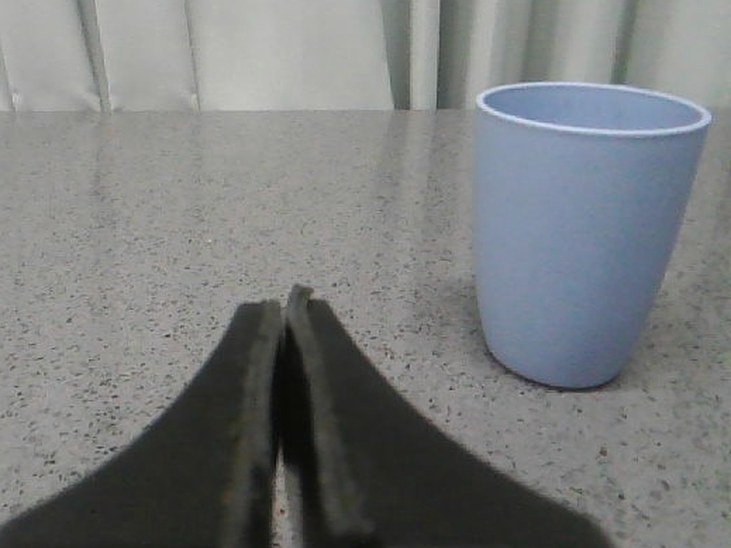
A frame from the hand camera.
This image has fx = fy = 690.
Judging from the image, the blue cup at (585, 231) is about 12.2cm long.
